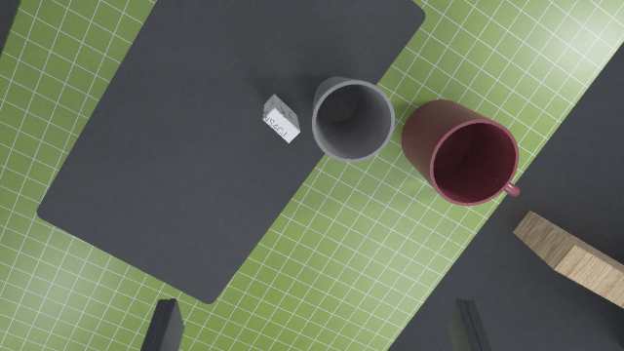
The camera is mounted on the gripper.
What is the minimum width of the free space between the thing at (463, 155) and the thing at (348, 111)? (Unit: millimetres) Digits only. 44
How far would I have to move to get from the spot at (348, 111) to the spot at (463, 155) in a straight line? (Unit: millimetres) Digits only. 138
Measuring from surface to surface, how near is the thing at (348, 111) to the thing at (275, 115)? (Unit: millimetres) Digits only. 13
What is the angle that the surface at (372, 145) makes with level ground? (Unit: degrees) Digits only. 83
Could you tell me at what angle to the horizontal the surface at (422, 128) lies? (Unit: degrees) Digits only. 90
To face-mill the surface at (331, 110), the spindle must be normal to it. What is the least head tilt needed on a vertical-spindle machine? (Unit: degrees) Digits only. 0
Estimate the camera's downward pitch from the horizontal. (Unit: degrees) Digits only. 69
